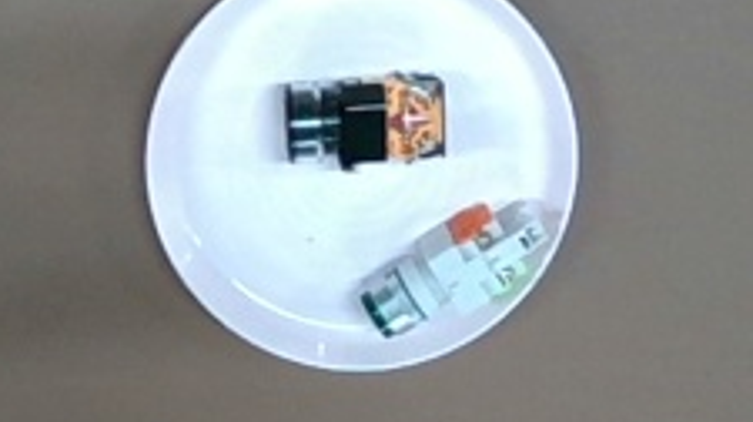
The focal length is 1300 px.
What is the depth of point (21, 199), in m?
0.579
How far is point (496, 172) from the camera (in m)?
0.568
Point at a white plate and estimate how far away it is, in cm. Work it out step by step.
Location: (272, 242)
Endpoints: (148, 160), (577, 160)
Apparent size = 577 − 148 = 429 px
Real size ≈ 18.4 cm
Depth = focal length × real size ÷ apparent size = 1300 × 18.4 ÷ 429 = 55.8 cm
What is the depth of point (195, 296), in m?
0.590
